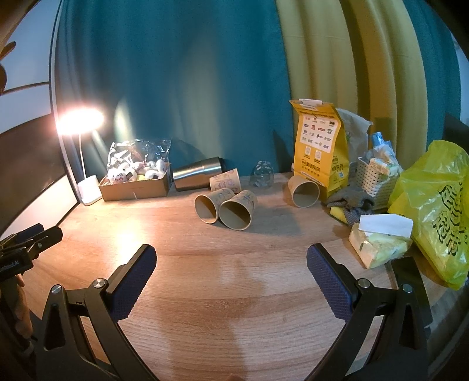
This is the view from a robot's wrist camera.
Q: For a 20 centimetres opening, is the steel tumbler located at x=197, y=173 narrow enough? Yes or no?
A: yes
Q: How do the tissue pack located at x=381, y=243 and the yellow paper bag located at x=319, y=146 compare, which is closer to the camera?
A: tissue pack
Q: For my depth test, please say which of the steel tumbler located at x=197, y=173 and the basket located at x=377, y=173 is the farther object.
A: steel tumbler
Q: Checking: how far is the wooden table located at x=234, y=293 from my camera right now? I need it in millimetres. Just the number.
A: 255
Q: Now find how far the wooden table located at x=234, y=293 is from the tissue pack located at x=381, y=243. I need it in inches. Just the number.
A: 10.6
